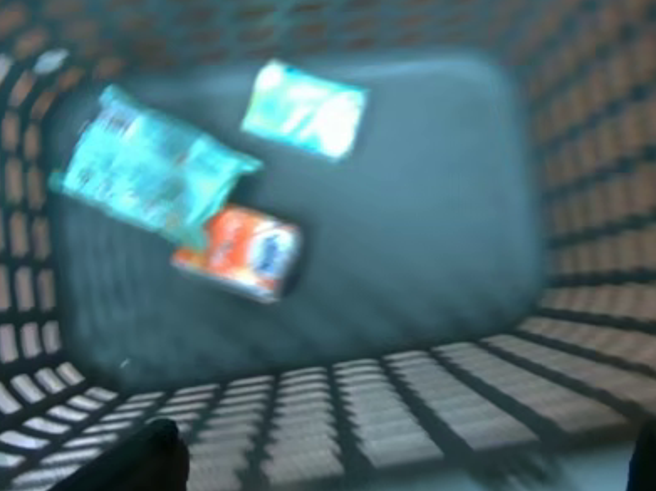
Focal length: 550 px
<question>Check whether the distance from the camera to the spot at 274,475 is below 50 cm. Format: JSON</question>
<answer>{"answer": true}</answer>
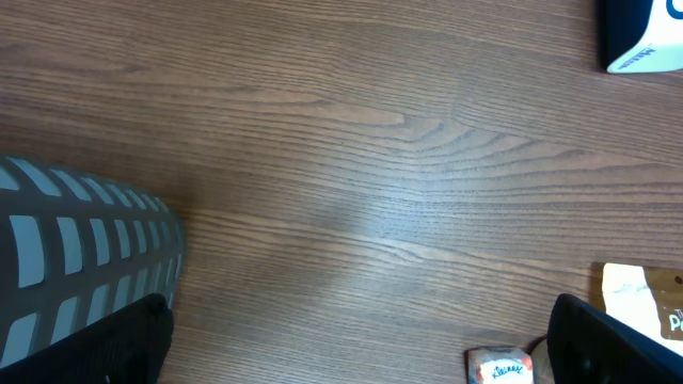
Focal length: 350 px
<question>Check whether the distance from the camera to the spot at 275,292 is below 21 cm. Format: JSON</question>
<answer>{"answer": false}</answer>
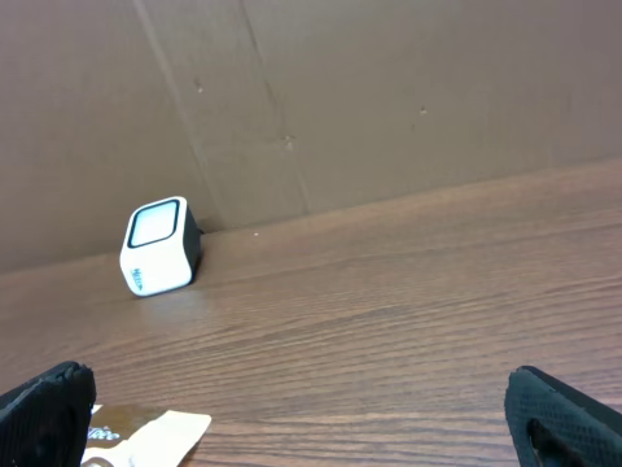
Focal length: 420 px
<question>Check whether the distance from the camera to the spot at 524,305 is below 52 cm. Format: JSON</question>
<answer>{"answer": true}</answer>
